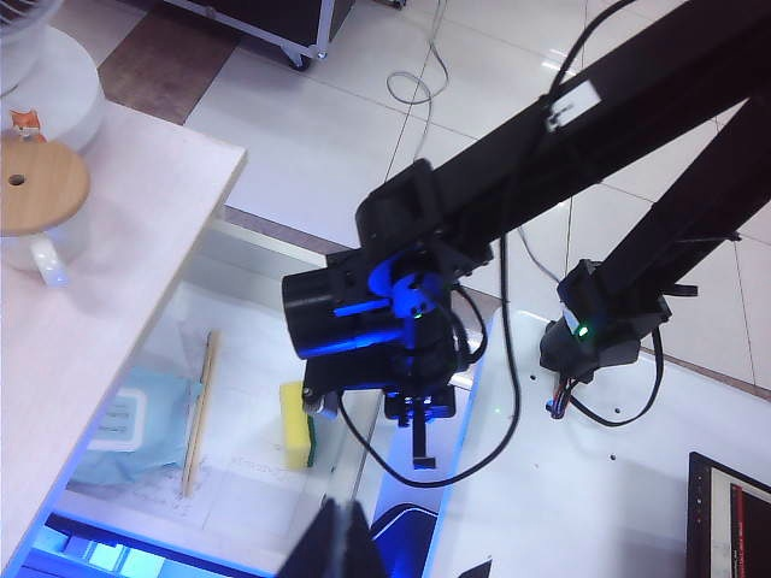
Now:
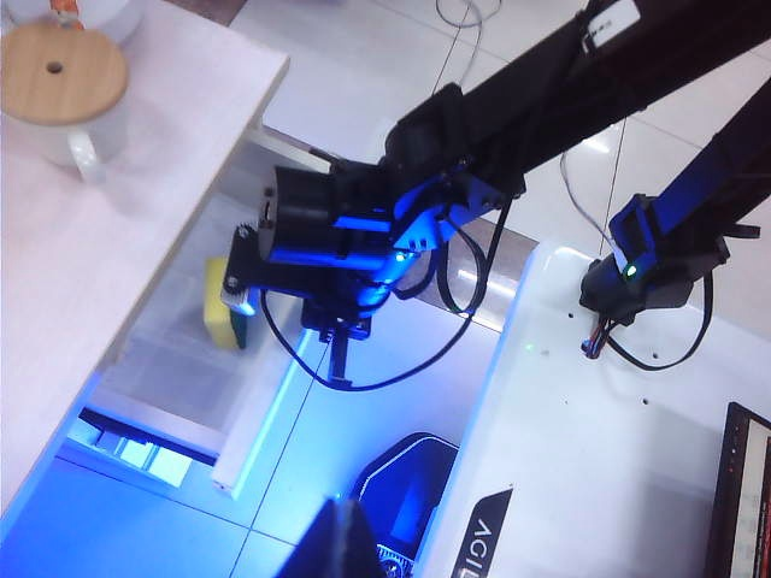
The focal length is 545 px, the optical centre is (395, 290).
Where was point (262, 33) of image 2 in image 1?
[222, 120]
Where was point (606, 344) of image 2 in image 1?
[569, 404]
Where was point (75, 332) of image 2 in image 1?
[39, 438]
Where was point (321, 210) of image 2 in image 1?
moved
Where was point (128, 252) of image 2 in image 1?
[92, 351]
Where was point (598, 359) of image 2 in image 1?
[563, 418]
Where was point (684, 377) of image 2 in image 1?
[646, 429]
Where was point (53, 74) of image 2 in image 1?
[16, 186]
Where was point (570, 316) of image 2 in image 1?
[532, 377]
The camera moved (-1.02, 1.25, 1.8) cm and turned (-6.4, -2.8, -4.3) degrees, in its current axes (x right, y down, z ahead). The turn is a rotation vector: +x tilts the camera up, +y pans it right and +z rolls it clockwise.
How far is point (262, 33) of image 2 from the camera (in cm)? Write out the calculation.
In image 1: (222, 120)
Lens distortion: small
With the camera's turn undone = (222, 120) rotated by (6.4, 2.8, 4.3) degrees = (260, 41)
Shift in y = 41 − 33 = 8 px, too small to triangulate
Estimated depth ≈ 157.6 cm
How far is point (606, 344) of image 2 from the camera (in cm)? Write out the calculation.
In image 1: (569, 404)
Lens distortion: small
With the camera's turn undone = (569, 404) rotated by (6.4, 2.8, 4.3) degrees = (589, 357)
Shift in x = 589 − 606 = -17 px
Pixels from centre = 589 − 395 = 194 px
Depth = (focal length × move right − pixels from centre × move ahead) ÷ shift = (545 × (-1.02) − 194 × 1.8) ÷ (-17) = (-555.9 − 349.2) ÷ (-17) = -905.1 ÷ (-17) = 53.2 cm
